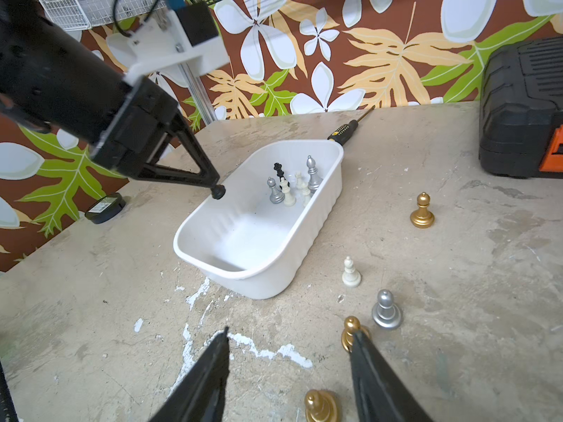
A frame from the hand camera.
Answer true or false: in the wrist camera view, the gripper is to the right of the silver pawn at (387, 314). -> false
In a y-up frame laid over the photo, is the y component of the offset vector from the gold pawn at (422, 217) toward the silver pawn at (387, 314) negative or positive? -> negative
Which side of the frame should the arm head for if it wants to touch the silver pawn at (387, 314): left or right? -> right
